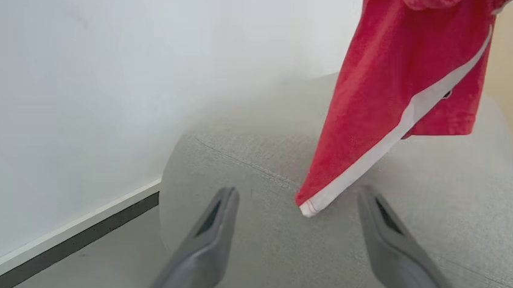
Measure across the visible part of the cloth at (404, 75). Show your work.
Physical size ≈ 13.6 cm
Edge pixels: (346, 57), (479, 100)
Apparent size = √((479 − 346)² + (100 − 57)²) = 140 px
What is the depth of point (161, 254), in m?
0.64
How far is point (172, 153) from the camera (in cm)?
45.5
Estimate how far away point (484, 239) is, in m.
0.32
